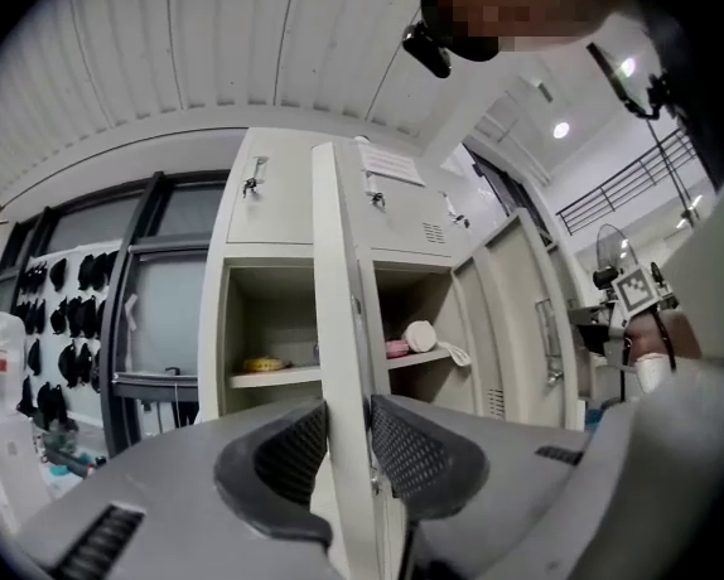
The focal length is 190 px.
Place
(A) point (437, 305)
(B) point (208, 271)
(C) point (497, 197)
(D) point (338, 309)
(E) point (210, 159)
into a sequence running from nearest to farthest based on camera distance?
(D) point (338, 309) < (B) point (208, 271) < (A) point (437, 305) < (E) point (210, 159) < (C) point (497, 197)

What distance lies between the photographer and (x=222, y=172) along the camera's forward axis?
1146mm

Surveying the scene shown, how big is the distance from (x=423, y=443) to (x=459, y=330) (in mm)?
479

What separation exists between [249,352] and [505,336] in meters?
0.71

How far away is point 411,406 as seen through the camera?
93 millimetres

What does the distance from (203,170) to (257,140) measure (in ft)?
4.15

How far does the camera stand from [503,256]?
330 millimetres

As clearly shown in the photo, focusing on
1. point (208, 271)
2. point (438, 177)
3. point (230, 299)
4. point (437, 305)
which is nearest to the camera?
point (208, 271)

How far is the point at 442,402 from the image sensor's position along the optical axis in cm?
51.9

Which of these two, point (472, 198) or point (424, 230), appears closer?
point (424, 230)

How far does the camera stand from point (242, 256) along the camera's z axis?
0.30 meters

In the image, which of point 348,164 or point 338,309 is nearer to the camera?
point 338,309

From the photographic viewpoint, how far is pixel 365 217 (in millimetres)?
439

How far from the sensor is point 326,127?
117.7 cm

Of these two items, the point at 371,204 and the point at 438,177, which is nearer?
the point at 371,204

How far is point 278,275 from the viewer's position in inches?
15.70

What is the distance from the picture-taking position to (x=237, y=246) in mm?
306

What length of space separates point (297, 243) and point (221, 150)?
143.8cm

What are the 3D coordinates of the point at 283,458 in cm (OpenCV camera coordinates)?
(-3.1, 6.9, 5.8)

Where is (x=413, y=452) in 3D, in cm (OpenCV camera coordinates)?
(2.5, 7.5, 7.1)

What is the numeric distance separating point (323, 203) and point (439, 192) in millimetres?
633

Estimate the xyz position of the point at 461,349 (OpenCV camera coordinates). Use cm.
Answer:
(25.7, 15.2, 45.0)

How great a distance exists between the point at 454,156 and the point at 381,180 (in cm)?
225.9
